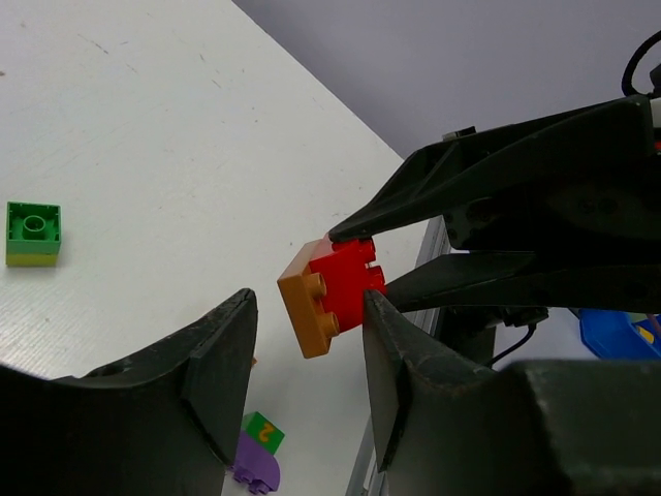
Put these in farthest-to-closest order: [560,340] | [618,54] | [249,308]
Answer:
[560,340] → [618,54] → [249,308]

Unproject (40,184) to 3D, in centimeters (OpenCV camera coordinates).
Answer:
(-23.9, -5.7, 34.1)

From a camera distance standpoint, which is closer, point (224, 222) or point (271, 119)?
point (224, 222)

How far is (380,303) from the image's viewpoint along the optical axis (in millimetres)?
125

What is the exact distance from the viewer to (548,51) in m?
0.583

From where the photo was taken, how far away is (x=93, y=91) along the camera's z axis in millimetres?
413

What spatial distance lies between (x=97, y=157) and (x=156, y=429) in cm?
38.7

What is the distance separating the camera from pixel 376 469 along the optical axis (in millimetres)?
398

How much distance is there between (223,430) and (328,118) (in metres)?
0.593

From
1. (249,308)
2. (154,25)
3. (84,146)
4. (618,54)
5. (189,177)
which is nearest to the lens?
(249,308)

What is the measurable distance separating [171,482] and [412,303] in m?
0.127

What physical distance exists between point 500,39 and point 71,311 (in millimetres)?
647

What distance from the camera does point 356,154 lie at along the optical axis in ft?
2.081

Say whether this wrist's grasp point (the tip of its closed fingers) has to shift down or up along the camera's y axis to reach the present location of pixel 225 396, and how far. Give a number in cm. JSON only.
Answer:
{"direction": "down", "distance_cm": 2.1}

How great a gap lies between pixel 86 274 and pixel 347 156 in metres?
0.404

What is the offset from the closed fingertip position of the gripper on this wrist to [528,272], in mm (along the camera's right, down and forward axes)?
(93, -8, 22)

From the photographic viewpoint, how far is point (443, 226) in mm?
688

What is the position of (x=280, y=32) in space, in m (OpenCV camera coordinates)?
(-0.073, -0.379, 0.695)

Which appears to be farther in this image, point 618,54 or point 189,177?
point 618,54

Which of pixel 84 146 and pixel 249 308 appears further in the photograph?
pixel 84 146

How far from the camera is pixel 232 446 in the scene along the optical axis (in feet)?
0.374

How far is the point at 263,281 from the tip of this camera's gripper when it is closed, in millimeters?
283

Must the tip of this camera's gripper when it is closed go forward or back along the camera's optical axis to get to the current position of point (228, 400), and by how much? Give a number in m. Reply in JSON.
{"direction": "back", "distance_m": 0.041}

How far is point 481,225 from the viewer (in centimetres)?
20.8

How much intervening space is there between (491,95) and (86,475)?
2.377 ft

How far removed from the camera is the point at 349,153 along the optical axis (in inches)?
24.58

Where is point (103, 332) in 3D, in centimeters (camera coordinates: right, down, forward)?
(-17.3, 6.3, 31.7)
